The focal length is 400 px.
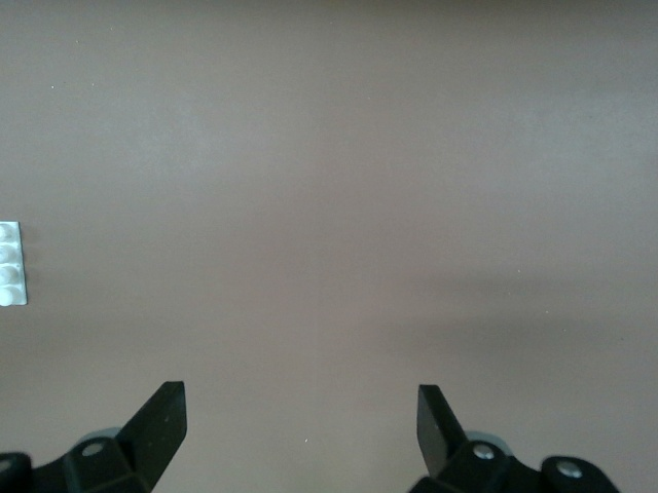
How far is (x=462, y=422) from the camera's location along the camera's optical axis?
62.9cm

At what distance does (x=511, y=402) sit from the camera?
24.53 inches

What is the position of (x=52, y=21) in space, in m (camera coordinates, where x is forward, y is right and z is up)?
(0.545, -0.384, 0.314)

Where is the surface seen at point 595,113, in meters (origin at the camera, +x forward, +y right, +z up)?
(0.555, 0.372, 0.190)

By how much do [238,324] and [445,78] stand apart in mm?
468

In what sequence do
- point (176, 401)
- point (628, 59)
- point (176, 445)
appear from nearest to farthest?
point (176, 401) → point (176, 445) → point (628, 59)

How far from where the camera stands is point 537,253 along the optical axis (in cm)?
58.6

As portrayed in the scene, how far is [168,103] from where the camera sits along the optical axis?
1.837ft

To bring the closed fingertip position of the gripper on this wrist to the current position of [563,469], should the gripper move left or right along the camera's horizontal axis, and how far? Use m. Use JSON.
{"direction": "right", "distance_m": 0.071}

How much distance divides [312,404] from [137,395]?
27.9cm

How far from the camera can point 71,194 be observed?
0.58 m

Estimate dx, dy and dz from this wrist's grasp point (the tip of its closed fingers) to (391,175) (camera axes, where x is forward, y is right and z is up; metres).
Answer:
(0.408, 0.096, 0.165)

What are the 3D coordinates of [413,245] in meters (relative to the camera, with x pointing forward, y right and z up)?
(0.587, 0.121, 0.003)

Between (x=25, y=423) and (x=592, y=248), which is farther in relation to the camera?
(x=25, y=423)

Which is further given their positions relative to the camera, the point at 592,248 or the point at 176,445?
the point at 592,248

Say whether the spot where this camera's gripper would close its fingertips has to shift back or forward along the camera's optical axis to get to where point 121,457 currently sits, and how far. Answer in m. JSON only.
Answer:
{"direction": "back", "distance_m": 0.055}

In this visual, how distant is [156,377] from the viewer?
62.4 centimetres

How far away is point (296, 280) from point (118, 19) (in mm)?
441

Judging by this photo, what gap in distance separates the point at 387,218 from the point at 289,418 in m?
0.35

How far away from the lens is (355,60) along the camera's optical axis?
548 mm

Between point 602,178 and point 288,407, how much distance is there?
58.3cm

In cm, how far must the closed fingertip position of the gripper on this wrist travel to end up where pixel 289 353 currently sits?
46.6

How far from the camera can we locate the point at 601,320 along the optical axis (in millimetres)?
600

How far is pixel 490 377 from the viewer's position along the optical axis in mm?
617

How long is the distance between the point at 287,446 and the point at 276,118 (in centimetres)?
51.0

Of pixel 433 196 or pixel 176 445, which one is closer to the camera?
pixel 176 445

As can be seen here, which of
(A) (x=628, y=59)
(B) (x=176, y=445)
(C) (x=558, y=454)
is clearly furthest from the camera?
(C) (x=558, y=454)
